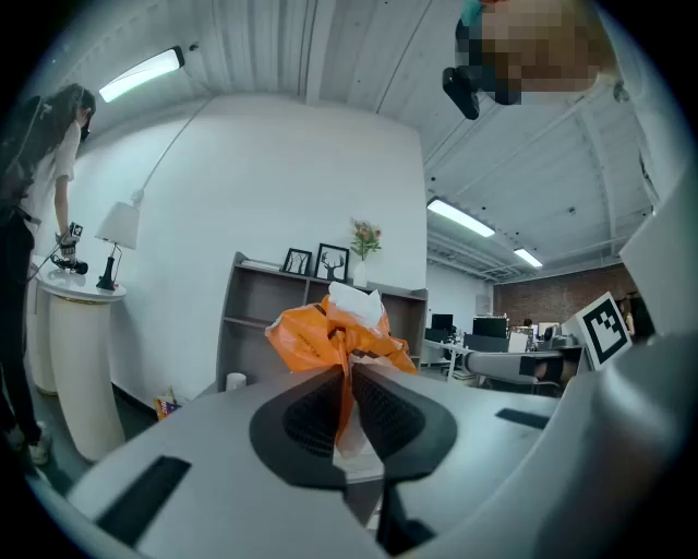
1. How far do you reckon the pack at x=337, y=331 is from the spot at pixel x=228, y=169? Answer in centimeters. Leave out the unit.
108.0
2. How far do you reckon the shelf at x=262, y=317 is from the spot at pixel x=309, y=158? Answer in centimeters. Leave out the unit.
89.8
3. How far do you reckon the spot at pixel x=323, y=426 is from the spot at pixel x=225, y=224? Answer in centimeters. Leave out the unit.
90.0
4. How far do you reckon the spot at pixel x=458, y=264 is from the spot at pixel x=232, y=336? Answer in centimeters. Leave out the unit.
446.0
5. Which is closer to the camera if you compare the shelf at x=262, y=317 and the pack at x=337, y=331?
pack
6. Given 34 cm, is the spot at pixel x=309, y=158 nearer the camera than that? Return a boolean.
false
